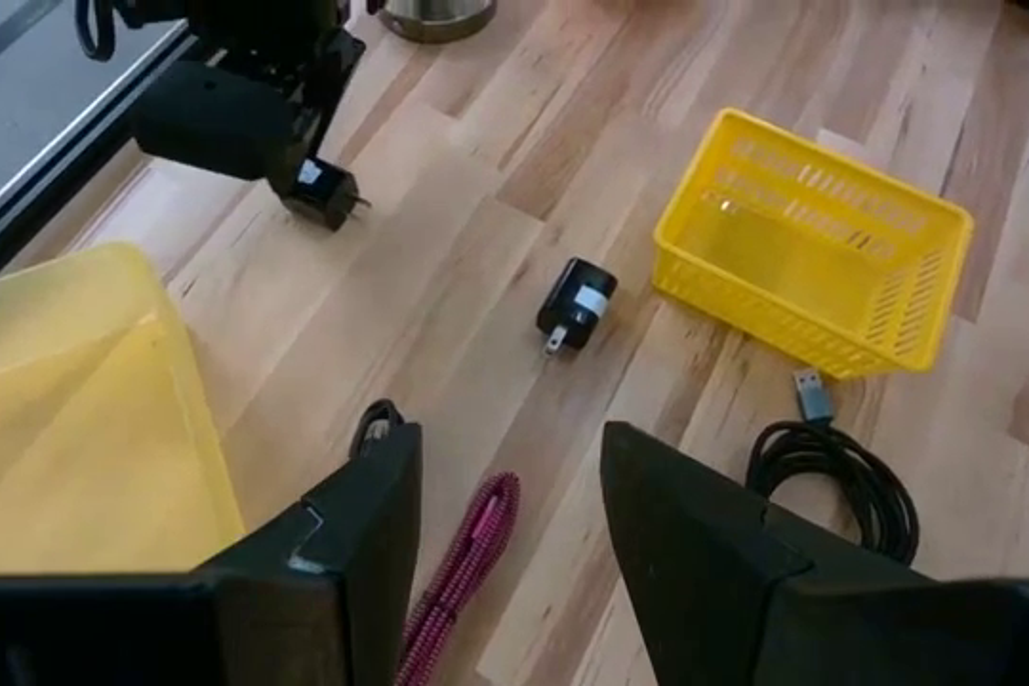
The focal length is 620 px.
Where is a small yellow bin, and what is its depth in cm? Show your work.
Position in the image: (812, 250)
Endpoints: (773, 343), (853, 162)
Size in pixels = sqrt((853 - 773)^2 + (343 - 162)^2) = 198 px
Actual size ≈ 12.0 cm
Depth = focal length * actual size / size in pixels = 620 * 12.0 / 198 = 37.6 cm
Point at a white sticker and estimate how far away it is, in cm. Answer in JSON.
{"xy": [587, 298], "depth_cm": 35.1}
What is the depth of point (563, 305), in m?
0.352
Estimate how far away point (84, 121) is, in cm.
41.1
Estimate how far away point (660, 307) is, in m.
0.388
